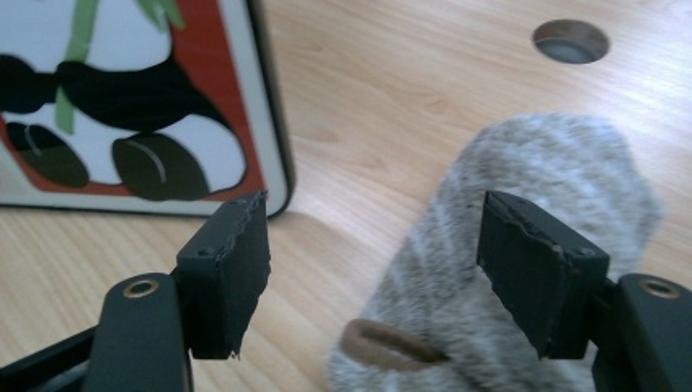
Question: Please determine whether the surface at (232,33) is closer to the camera than the surface at (110,157). Return a boolean.
Answer: True

Question: How far away does the surface at (144,209) sit from the point where this was shot? A rough figure will do. Answer in a sentence.
Answer: It's about 8 inches away.

Question: Of the two, the surface at (513,227) and the surface at (465,229), which one is farther back? Answer in a sentence.
Answer: The surface at (465,229) sits farther back.

Question: Can you estimate how far the surface at (513,227) is from the surface at (110,157)? A rough figure will do. Tell me briefly.
Answer: Roughly 8 inches in a straight line.

Question: Of the surface at (243,363) and the surface at (454,139), which one is farther from the camera? Answer in a sentence.
Answer: I think the surface at (454,139).

Question: how far apart the surface at (454,139) and the surface at (144,209)
A rough figure will do. Tell me briefly.
Answer: Somewhere around 7 inches.

